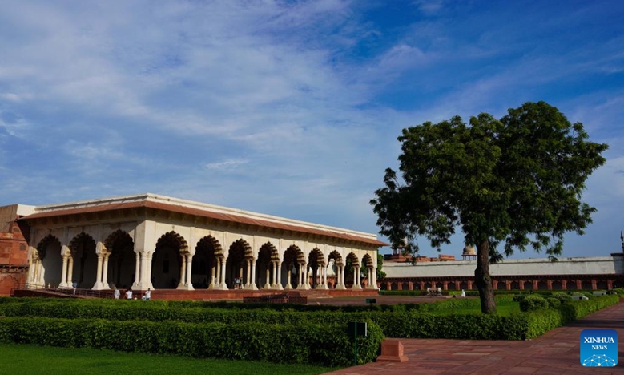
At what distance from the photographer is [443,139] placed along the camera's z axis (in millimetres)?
19303

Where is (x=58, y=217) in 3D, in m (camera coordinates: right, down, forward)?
(-15.38, 1.83, 32.89)

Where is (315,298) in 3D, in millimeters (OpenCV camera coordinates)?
(238, 8235, 40264)

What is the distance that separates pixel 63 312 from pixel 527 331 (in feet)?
47.0

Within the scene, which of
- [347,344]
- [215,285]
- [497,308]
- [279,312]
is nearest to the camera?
[347,344]

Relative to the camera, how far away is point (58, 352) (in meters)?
12.9

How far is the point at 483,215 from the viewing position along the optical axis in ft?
58.8

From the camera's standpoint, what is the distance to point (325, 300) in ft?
124

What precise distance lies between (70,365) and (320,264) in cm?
3449

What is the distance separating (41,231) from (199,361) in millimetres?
27146

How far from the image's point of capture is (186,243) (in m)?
31.8

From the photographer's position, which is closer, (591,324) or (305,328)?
(305,328)

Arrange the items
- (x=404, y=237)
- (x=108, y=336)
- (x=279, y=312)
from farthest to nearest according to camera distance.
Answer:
(x=404, y=237)
(x=279, y=312)
(x=108, y=336)

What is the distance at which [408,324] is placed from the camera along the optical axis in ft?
49.5

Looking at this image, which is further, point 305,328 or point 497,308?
point 497,308

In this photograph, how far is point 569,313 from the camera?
66.2ft

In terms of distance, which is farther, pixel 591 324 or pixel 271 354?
pixel 591 324

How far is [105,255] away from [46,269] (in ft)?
21.6

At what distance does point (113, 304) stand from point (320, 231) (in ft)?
83.6

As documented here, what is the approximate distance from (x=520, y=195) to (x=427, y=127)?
156 inches

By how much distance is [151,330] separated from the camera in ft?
41.7

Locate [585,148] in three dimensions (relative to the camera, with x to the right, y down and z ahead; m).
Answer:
(9.27, -1.31, 18.41)

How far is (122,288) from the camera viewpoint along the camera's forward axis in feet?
120
